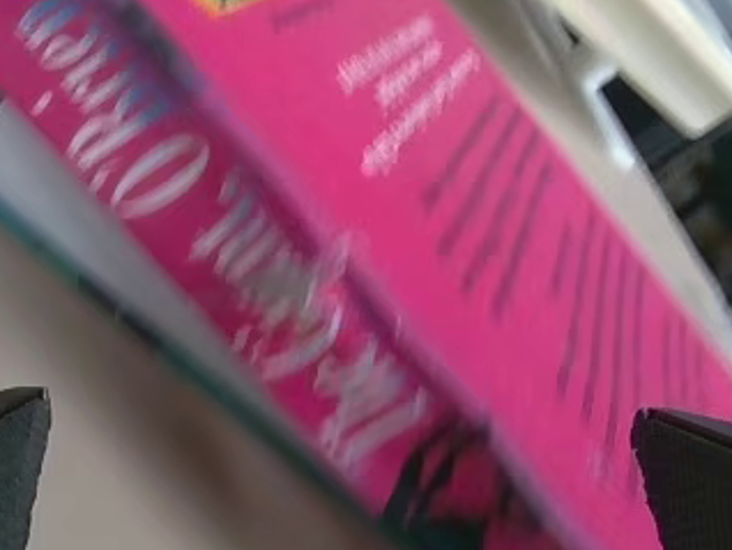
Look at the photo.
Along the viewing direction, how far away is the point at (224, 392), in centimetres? 17.8 centimeters
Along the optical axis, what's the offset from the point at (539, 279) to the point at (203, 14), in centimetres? -4.9 centimeters
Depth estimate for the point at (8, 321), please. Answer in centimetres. 15.1 centimeters
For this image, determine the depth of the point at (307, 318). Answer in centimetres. 13.7 centimeters
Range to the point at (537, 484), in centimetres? 13.7 centimeters
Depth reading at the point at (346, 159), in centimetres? 14.5 centimeters
